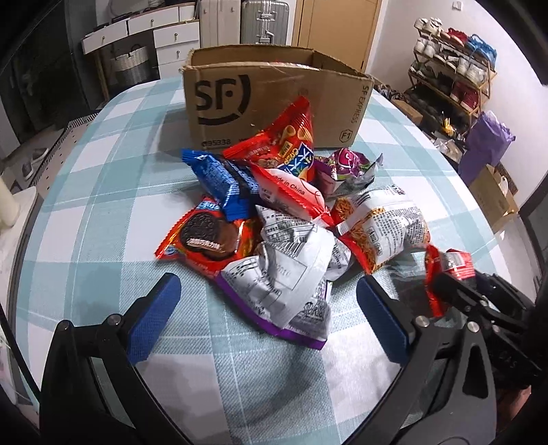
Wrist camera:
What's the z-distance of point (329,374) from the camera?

11.3 centimetres.

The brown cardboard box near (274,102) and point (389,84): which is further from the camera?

Point (389,84).

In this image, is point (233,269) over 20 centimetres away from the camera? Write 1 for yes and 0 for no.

0

